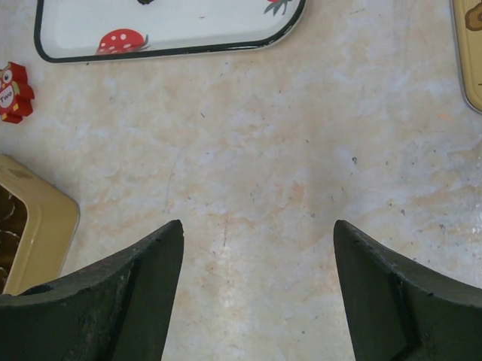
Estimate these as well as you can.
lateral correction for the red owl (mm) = 323 to the left
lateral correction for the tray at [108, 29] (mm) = 182 to the left
